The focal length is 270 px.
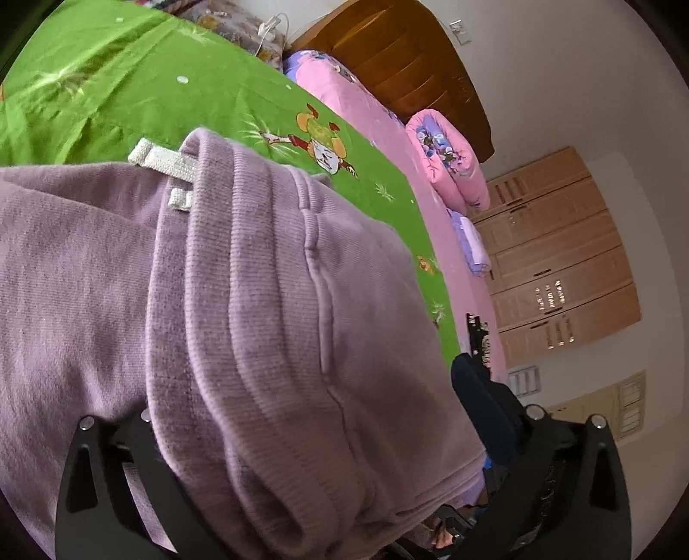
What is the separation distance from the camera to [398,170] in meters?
0.547

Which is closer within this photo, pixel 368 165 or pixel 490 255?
pixel 368 165

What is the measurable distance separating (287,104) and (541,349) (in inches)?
115.12

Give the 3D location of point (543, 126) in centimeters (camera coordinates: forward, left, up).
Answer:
(166.3, -191.8, 150.8)

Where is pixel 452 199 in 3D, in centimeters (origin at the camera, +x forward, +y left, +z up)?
(141.6, -64.2, 49.9)

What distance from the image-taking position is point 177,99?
142 mm

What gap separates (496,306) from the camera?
8.131ft

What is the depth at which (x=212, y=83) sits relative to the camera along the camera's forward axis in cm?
17.7

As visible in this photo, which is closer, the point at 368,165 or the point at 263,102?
the point at 263,102

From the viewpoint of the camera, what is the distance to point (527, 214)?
2303 millimetres

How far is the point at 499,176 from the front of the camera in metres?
2.492

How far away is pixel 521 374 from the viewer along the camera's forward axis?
2435 millimetres

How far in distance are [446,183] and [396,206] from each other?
1060 mm

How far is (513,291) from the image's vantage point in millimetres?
2373

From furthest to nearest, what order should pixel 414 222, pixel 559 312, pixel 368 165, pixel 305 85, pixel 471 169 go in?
pixel 559 312 > pixel 471 169 > pixel 305 85 > pixel 414 222 > pixel 368 165

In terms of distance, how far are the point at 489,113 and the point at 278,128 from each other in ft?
7.116

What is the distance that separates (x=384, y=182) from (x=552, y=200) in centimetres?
285.8

